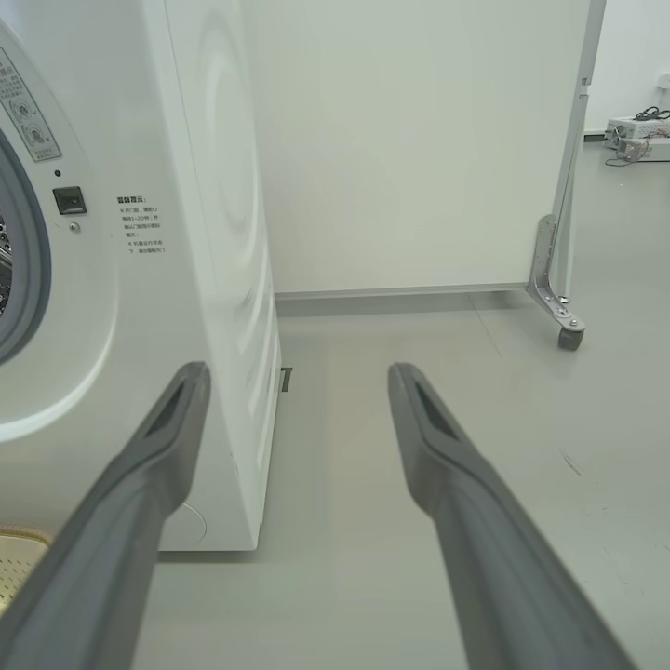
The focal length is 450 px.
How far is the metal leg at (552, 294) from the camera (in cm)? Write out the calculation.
Real size ≈ 24.9 cm
Edges: (537, 236), (566, 348)
Size in the image = sqrt((566 - 537)^2 + (348 - 236)^2) = 116 px
Distance from the camera = focal length * real size / size in the image = 450 * 24.9 / 116 = 96.6 cm
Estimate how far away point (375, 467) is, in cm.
71.2
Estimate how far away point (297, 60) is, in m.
0.800
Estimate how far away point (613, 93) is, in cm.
245.0
